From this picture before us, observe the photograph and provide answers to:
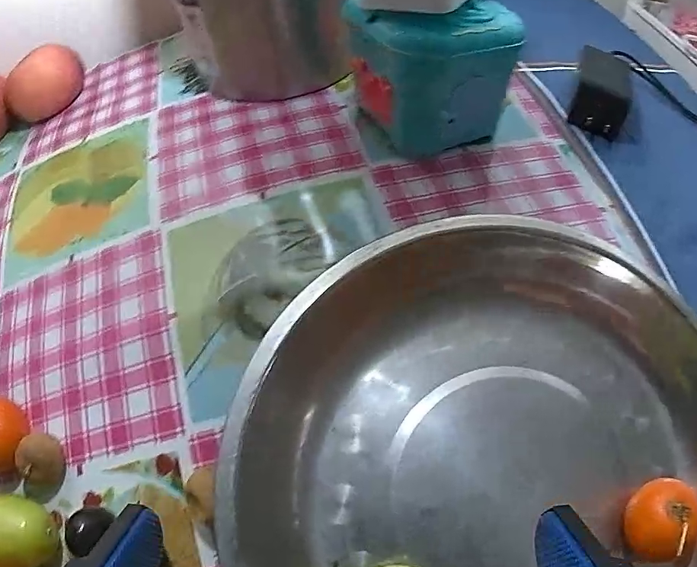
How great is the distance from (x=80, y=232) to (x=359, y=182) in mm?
175

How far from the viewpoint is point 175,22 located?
1.237ft

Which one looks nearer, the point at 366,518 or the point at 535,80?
the point at 366,518

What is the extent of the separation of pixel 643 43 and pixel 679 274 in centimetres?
31.0

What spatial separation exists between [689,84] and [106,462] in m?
0.55

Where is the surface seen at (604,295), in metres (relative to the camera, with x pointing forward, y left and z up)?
(0.200, -0.121, -0.001)

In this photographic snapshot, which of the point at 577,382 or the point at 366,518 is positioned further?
the point at 577,382

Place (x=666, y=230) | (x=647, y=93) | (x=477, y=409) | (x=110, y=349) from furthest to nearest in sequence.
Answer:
(x=647, y=93) → (x=666, y=230) → (x=110, y=349) → (x=477, y=409)

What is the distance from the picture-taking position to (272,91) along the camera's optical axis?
305 mm

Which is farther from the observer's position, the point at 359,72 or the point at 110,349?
the point at 359,72

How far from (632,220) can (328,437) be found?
0.22 metres

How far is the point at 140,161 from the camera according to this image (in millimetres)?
286

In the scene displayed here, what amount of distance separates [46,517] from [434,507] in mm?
176

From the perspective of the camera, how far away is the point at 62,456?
0.18m

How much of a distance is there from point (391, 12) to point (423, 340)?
0.17m

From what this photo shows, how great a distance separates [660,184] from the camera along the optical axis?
0.860 feet

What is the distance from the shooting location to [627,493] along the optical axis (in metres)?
0.17

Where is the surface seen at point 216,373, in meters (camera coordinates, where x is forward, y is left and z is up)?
(0.209, 0.062, -0.040)

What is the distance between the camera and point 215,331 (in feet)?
0.72

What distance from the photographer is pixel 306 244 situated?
242 mm

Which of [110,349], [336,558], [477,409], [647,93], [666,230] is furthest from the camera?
[647,93]

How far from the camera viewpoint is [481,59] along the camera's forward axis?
21.2cm

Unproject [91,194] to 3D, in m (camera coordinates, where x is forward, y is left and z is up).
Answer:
(0.276, 0.169, 0.067)
